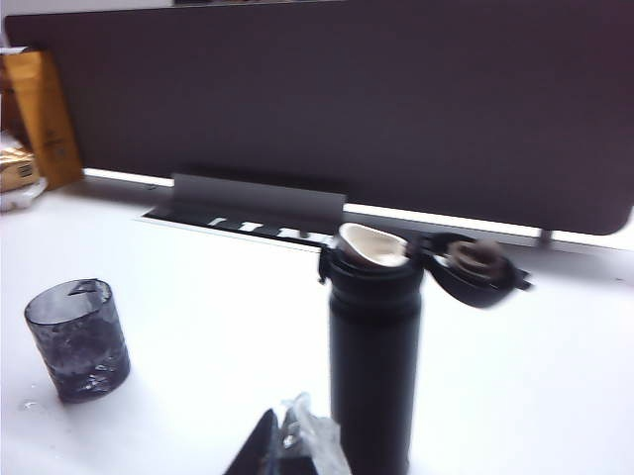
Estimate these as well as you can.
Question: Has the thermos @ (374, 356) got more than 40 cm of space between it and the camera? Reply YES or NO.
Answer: NO

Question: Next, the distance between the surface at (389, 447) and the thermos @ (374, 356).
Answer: 9.1 cm

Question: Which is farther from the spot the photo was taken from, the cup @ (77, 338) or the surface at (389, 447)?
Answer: The cup @ (77, 338)

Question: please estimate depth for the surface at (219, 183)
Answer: 83.7 cm

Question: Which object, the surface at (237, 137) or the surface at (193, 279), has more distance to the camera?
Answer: The surface at (237, 137)

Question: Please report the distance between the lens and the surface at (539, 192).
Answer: 64.8 cm

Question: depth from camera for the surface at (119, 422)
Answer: 42.3 cm

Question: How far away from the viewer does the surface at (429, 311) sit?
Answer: 55.1 cm

